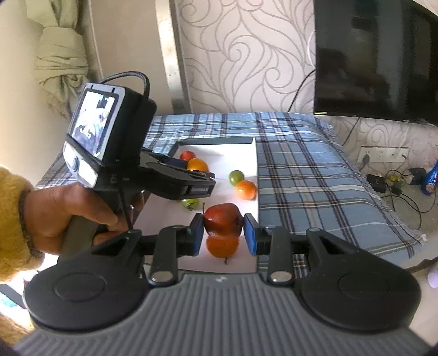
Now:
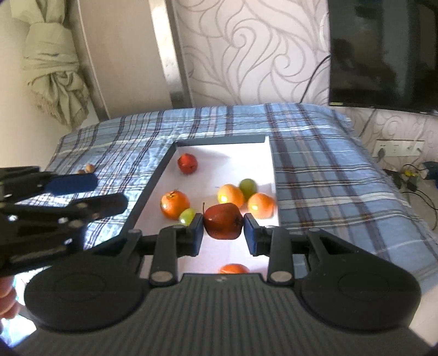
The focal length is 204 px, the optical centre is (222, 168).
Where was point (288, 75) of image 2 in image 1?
[278, 86]
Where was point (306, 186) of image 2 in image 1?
[284, 178]
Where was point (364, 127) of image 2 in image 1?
[349, 135]
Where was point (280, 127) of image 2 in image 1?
[267, 132]
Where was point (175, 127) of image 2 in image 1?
[176, 130]
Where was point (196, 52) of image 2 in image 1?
[197, 64]
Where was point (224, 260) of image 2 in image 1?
hidden
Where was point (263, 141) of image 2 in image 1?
[250, 142]
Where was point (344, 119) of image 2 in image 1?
[327, 126]
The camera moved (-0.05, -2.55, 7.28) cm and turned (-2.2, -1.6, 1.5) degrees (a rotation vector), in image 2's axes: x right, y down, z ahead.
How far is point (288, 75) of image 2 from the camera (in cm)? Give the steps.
In image 1: (278, 86)
Lens distortion: too large to triangulate
Estimated depth ≈ 59.1 cm
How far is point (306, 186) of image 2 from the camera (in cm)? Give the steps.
In image 1: (284, 178)
Lens distortion: too large to triangulate
Estimated depth ≈ 28.3 cm
